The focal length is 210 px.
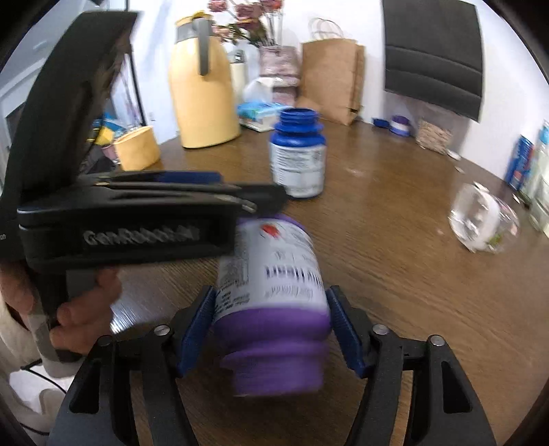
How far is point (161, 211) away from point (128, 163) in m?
0.414

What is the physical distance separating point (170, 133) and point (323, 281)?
1516mm

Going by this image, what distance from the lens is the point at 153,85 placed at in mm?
1039

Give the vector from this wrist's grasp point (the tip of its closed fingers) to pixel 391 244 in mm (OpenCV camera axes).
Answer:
(115, -25, 52)

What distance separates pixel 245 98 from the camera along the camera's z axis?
47.3 cm

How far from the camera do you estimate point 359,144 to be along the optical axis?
37.9cm

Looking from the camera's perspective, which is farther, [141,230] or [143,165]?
[143,165]

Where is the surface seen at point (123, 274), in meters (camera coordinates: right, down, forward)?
(-0.149, 0.042, 0.171)

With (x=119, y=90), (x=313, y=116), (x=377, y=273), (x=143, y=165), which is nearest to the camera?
(x=377, y=273)

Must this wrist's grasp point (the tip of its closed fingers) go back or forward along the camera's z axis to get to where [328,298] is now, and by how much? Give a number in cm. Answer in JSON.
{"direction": "back", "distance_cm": 2.7}

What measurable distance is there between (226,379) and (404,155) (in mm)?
458

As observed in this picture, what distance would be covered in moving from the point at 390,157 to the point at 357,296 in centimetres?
30.5

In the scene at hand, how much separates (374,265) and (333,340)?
0.077 metres

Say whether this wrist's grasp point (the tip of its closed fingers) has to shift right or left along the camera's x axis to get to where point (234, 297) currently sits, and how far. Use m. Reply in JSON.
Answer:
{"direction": "left", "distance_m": 0.018}

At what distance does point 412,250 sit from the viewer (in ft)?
0.567

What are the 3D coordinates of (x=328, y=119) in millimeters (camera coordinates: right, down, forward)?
(159, -319, 516)

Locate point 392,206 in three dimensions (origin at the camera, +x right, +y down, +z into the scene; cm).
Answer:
(14.6, -3.2, 22.4)

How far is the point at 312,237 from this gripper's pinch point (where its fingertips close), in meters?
0.082

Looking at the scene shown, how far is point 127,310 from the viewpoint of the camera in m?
0.143

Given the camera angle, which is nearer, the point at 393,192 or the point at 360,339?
the point at 360,339

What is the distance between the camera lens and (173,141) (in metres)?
0.473

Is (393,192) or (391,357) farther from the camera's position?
(393,192)

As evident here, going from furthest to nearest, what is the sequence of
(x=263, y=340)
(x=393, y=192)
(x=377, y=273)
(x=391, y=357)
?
(x=393, y=192) → (x=377, y=273) → (x=263, y=340) → (x=391, y=357)

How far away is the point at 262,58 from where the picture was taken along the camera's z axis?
0.479 m

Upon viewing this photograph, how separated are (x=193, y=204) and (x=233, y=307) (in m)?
0.047

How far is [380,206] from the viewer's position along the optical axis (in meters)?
0.224

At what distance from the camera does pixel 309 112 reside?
0.190 meters
